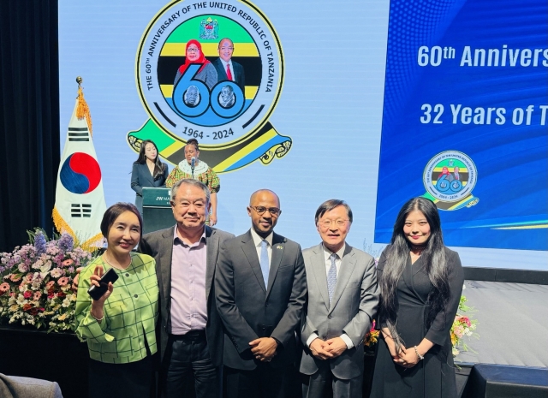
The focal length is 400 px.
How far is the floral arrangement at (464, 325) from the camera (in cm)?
220.7
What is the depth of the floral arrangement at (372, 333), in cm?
213.5
